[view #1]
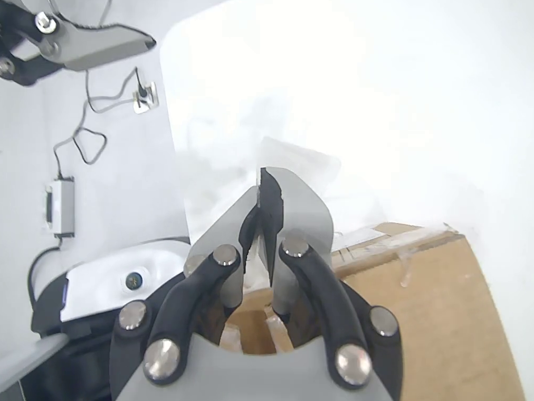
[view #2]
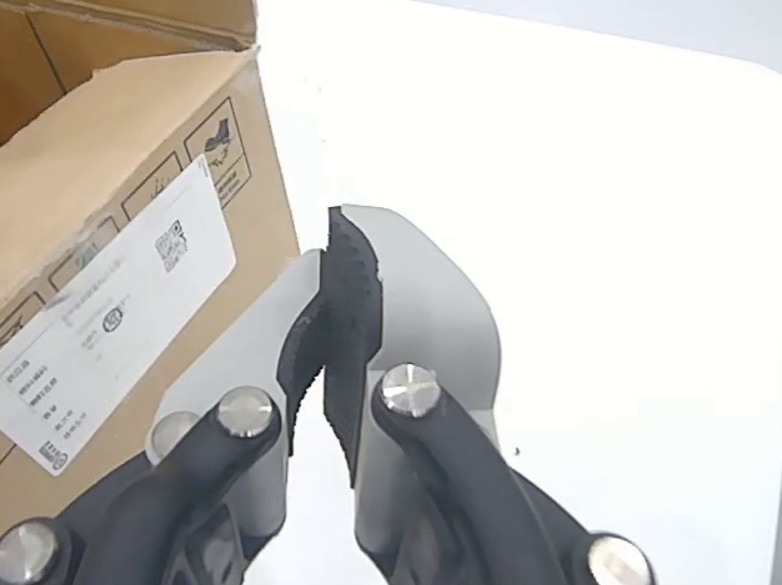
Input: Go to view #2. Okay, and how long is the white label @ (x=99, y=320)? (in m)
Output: 0.123m
